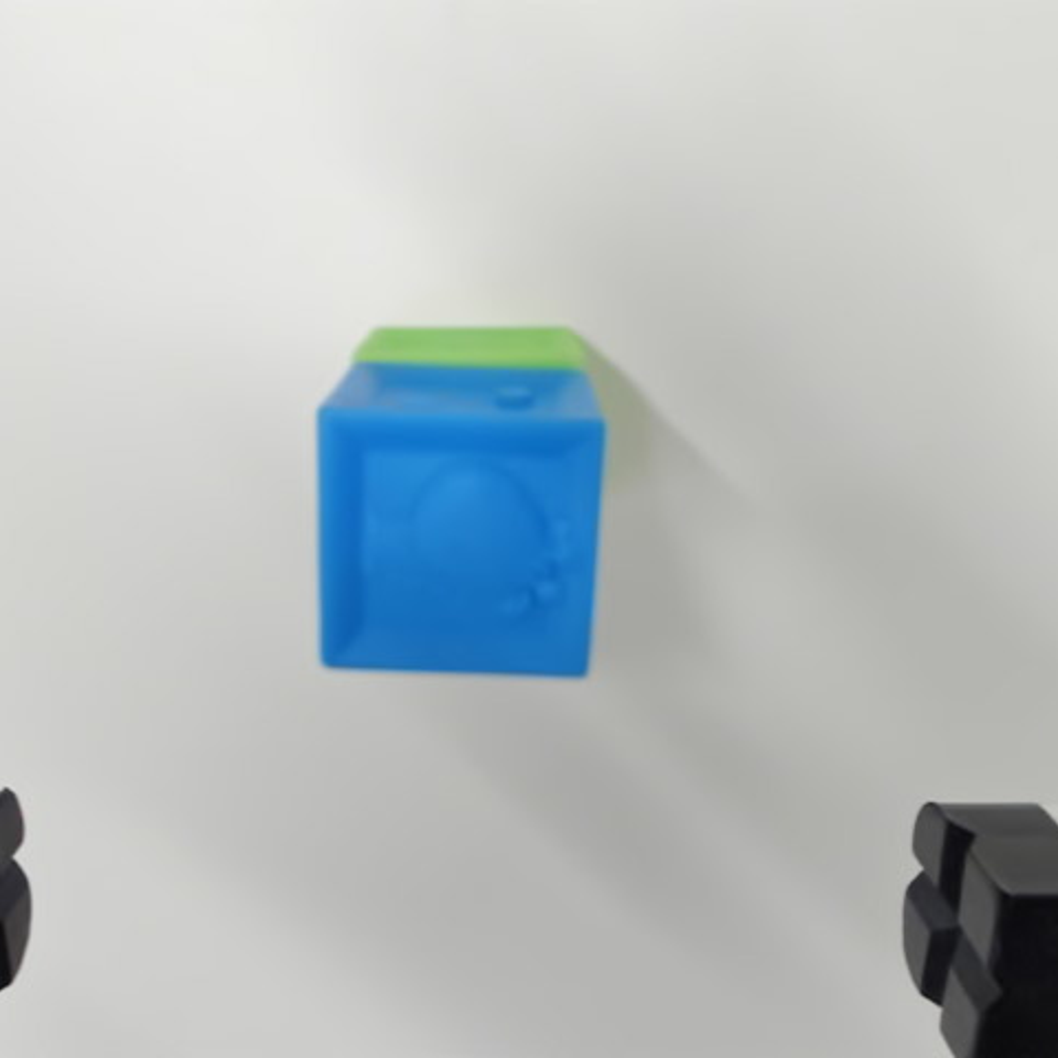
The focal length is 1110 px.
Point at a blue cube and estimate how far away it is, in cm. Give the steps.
Pixel: (461, 472)
Opposite edges: (321, 513), (598, 524)
Apparent size = √((598 - 321)² + (524 - 513)²) = 277 px
Physical size ≈ 5.3 cm
Distance = focal length × physical size / apparent size = 1110 × 5.3 / 277 = 21.2 cm
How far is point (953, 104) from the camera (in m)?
0.287
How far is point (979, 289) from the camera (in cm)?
30.1
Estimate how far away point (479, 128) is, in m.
0.288
